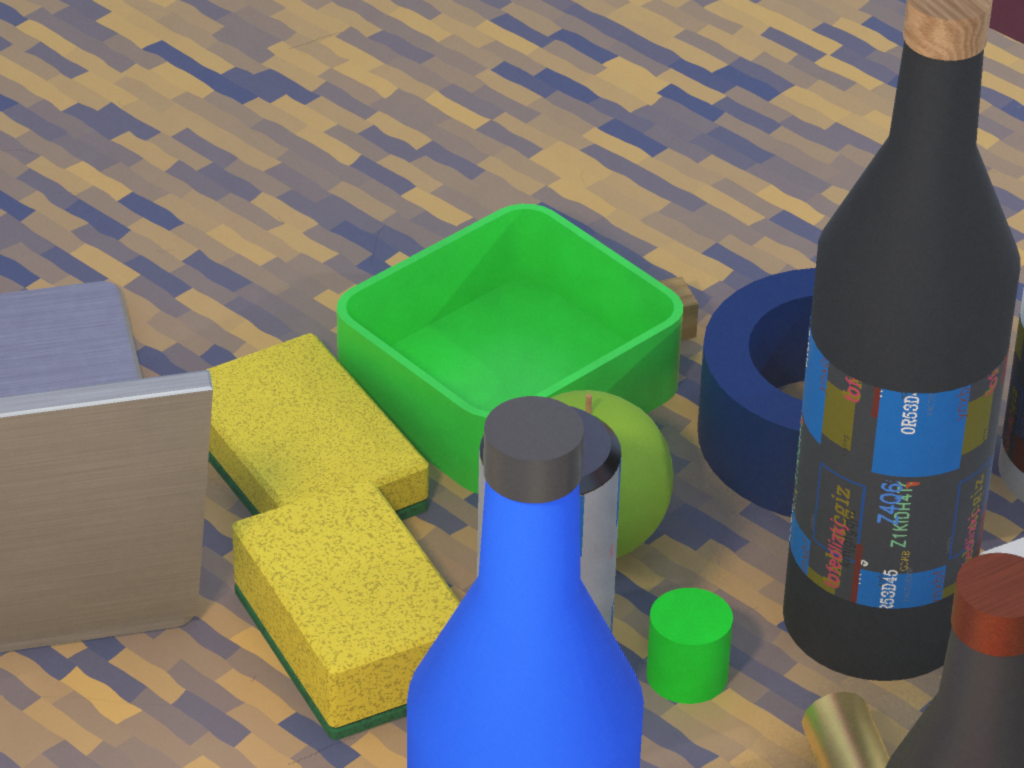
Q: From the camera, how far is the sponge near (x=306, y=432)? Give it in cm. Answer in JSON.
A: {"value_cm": 146}
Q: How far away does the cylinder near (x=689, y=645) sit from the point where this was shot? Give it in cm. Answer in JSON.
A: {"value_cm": 135}
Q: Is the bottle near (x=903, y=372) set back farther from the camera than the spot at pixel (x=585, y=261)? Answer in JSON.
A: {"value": false}
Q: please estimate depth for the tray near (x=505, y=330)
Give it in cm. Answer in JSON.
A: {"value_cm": 155}
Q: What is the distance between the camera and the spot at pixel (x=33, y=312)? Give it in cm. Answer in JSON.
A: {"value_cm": 154}
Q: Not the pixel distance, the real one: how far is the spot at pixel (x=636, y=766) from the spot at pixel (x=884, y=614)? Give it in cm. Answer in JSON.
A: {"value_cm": 27}
